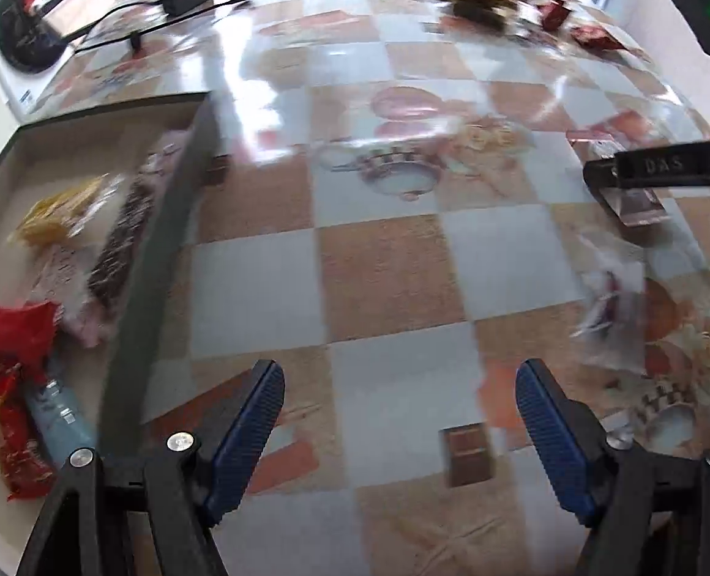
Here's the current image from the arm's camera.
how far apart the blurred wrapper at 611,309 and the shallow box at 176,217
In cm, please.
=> 21.4 centimetres.
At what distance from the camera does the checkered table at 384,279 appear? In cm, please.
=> 17.7 centimetres.
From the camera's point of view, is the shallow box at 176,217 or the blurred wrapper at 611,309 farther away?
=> The shallow box.
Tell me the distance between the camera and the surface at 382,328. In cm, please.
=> 16.6 centimetres.
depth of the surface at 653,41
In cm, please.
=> 104.9 centimetres.
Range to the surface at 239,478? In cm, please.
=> 7.8 centimetres.
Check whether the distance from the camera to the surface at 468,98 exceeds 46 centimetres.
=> No.
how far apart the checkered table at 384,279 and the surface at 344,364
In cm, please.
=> 4.5 centimetres.
